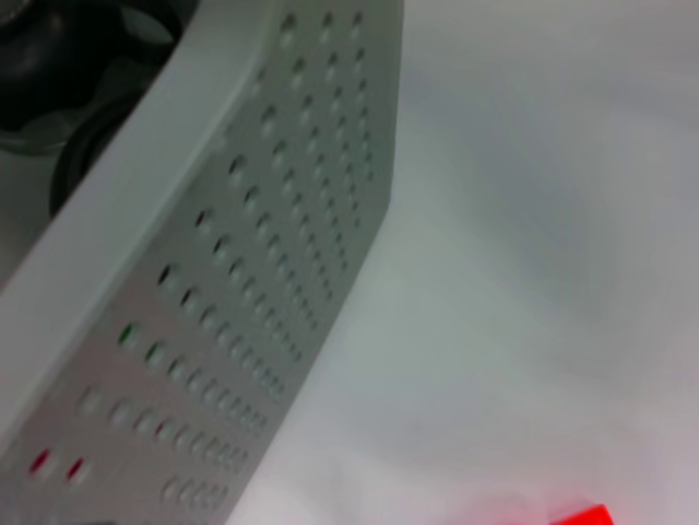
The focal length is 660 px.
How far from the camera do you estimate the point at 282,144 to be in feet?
0.41

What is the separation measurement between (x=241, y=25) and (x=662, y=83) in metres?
0.22

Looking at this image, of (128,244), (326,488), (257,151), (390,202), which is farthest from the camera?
(390,202)

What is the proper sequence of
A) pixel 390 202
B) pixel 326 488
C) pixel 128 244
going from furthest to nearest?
pixel 390 202
pixel 326 488
pixel 128 244

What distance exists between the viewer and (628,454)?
0.684 feet

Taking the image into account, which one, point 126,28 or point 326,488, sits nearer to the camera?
point 326,488

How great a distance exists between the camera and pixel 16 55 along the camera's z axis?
0.23m

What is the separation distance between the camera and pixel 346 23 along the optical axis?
0.13 metres

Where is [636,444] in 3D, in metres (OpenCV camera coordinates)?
(0.092, 0.055, 0.209)

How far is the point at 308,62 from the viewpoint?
0.12m

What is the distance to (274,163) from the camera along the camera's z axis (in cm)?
12.5

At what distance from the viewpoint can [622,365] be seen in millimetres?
218

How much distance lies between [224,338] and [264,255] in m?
0.02

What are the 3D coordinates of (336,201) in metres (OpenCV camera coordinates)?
(-0.001, -0.016, 0.168)

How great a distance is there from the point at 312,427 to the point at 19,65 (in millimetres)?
156

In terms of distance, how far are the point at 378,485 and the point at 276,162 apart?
0.13 metres

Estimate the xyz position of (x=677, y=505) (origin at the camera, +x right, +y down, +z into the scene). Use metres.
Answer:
(0.101, 0.072, 0.202)

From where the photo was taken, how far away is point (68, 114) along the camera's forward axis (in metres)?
0.25

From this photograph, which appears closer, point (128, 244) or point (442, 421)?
point (128, 244)

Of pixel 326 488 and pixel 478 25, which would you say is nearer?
pixel 326 488

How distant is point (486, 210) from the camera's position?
0.791ft

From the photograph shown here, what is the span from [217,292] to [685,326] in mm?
168

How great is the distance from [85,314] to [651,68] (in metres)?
0.25
